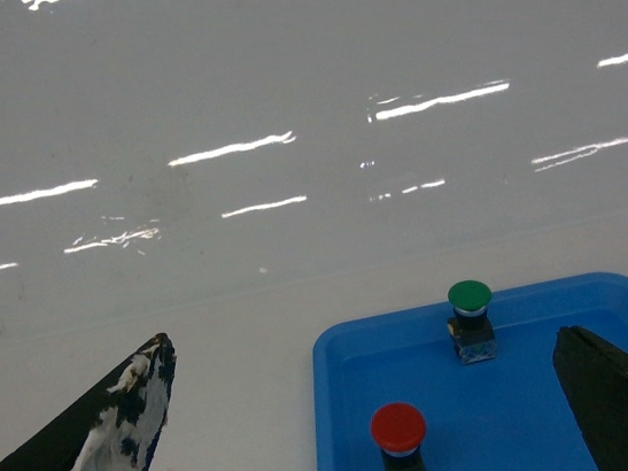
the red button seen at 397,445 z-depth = 0.304 m
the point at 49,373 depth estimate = 0.585 m
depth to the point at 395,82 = 0.600 m
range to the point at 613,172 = 0.607 m
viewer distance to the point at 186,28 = 0.599 m
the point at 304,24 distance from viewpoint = 0.592 m
